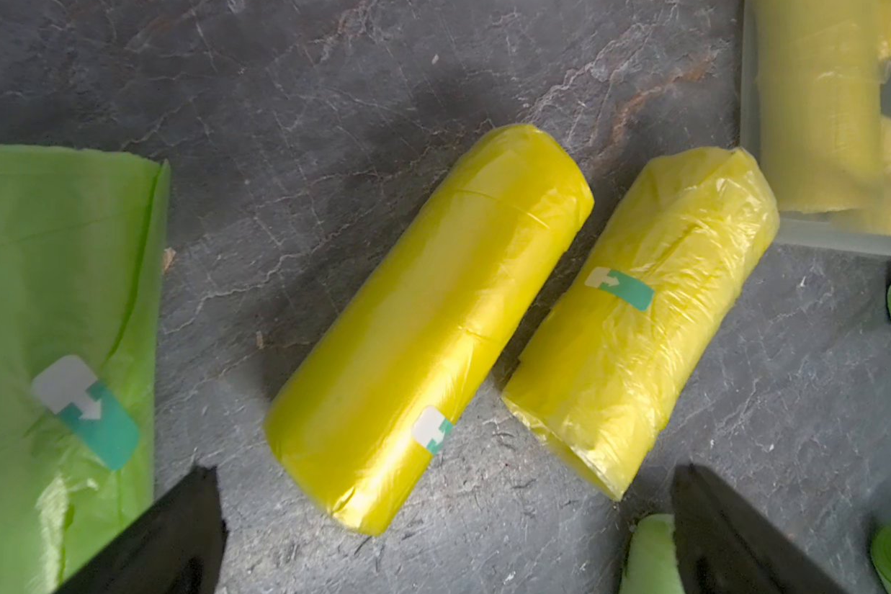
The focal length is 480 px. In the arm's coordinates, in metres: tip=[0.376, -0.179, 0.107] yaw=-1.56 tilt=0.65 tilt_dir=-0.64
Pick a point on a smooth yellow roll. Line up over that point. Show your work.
Smooth yellow roll: at (428, 322)
Where the gripper would land: (371, 422)
Error right in the image ≈ 0.019 m
Error up in the image ≈ 0.025 m
Image right, in the arm's axes = (cos(yaw), sin(yaw)) = (cos(-1.56), sin(-1.56)) = (0.011, -1.000)
Image up, in the arm's axes = (-sin(yaw), cos(yaw)) = (1.000, 0.011)
Move = error right × image right + error up × image up = 0.019 × (0.011, -1.000) + 0.025 × (1.000, 0.011) = (0.025, -0.019) m
Target = tip + move = (0.376, -0.179) + (0.025, -0.019) = (0.401, -0.198) m
Distance to move = √(0.025² + (-0.019)²) = 0.031 m
Lined up to begin with (within 0.02 m)? 0.031 ≥ 0.02, so no
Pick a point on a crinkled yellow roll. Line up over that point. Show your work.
Crinkled yellow roll: at (640, 317)
Where the gripper would land: (371, 422)
Error right in the image ≈ 0.104 m
Error up in the image ≈ 0.022 m
Image right, in the arm's axes = (cos(yaw), sin(yaw)) = (cos(-1.56), sin(-1.56)) = (0.011, -1.000)
Image up, in the arm's axes = (-sin(yaw), cos(yaw)) = (1.000, 0.011)
Move = error right × image right + error up × image up = 0.104 × (0.011, -1.000) + 0.022 × (1.000, 0.011) = (0.023, -0.104) m
Target = tip + move = (0.376, -0.179) + (0.023, -0.104) = (0.399, -0.283) m
Distance to move = √(0.023² + (-0.104)²) = 0.107 m
Lined up to begin with (within 0.02 m)? 0.107 ≥ 0.02, so no
